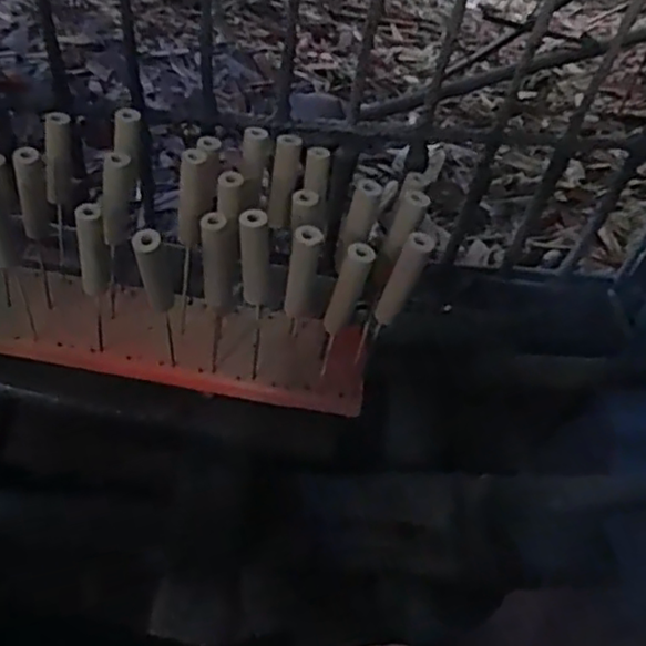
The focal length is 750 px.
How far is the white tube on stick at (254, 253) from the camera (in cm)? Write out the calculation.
Edge pixels: (253, 208), (255, 307)
True span ≈ 7.4 cm
Span in pixels = sqrt((255 - 253)^2 + (307 - 208)^2) = 99 px
Distance from the camera = focal length * true span / span in pixels = 750 * 7.4 / 99 = 56.1 cm
